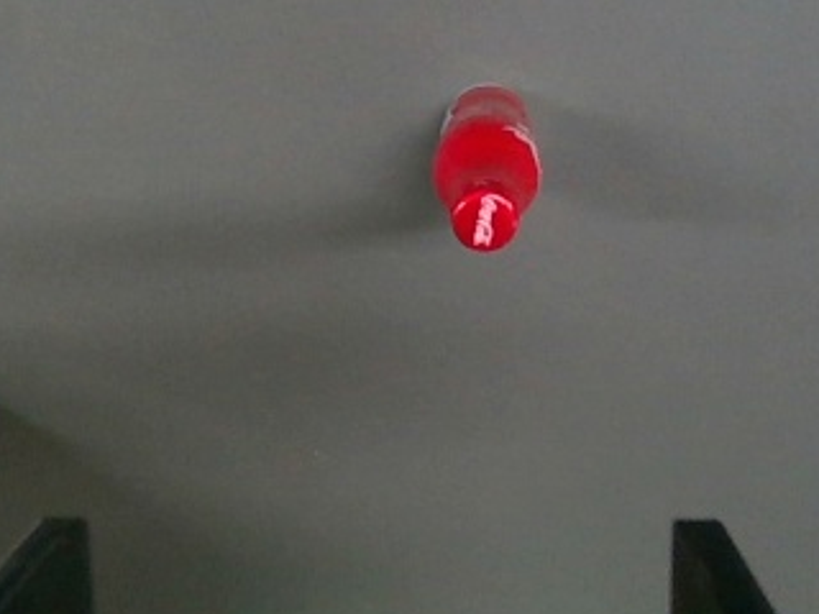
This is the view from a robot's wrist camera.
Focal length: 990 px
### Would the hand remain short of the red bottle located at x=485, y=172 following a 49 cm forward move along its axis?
No.

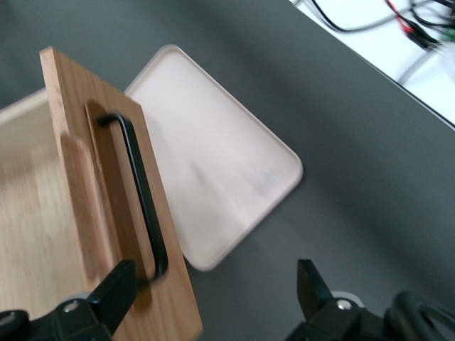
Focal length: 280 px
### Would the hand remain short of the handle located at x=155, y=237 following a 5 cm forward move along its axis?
Yes.

